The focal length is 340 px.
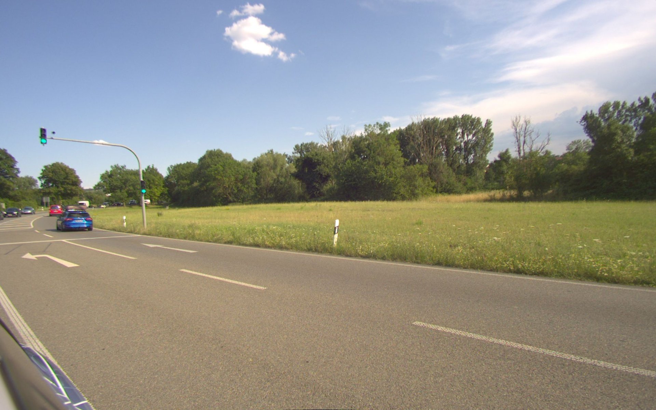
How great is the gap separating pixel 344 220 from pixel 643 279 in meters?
12.1

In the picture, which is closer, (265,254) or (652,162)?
(265,254)

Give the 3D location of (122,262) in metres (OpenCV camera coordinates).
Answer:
(-5.50, 1.57, 9.37)

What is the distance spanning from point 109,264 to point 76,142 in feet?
50.0

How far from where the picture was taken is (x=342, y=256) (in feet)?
32.3

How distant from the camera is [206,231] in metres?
16.3

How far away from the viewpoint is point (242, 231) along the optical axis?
1372 centimetres

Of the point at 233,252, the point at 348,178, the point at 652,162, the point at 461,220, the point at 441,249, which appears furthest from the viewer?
the point at 348,178

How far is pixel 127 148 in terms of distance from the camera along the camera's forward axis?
872 inches

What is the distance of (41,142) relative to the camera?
62.7 ft

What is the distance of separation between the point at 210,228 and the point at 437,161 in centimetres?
6499

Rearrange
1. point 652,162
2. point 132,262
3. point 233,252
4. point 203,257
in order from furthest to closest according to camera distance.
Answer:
point 652,162 → point 233,252 → point 203,257 → point 132,262

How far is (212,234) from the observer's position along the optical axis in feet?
52.3

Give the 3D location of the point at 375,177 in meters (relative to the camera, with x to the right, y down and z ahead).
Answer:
(8.49, -4.12, 55.16)

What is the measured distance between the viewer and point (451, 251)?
8.26 meters

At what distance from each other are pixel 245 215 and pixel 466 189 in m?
60.4

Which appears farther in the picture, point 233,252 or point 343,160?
point 343,160

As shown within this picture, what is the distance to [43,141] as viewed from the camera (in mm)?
19158

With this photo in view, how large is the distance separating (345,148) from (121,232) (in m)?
51.4

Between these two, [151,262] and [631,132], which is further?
[631,132]

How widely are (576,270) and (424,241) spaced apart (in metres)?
4.23

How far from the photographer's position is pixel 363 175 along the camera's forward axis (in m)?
56.9

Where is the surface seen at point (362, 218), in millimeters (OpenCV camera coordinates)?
(2061, 739, 17749)
